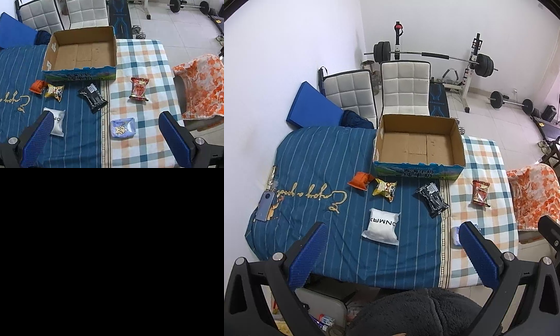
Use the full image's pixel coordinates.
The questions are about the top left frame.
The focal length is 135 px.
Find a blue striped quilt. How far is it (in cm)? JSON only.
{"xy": [15, 76], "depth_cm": 74.2}
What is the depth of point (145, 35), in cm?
182.7
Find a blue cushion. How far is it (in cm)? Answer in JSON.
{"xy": [13, 33], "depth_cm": 99.3}
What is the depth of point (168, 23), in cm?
206.0
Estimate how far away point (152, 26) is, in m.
2.014
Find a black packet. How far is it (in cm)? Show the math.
Position in the image: (93, 98)
Edges: (86, 87), (101, 108)
Span in pixels = sqrt((101 - 86)^2 + (108 - 87)^2) = 26 px
True span ≈ 13.5 cm
Depth = focal length * true span / span in pixels = 135 * 13.5 / 26 = 70.1 cm
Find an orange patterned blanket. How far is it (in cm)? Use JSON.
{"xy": [205, 85], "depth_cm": 63.8}
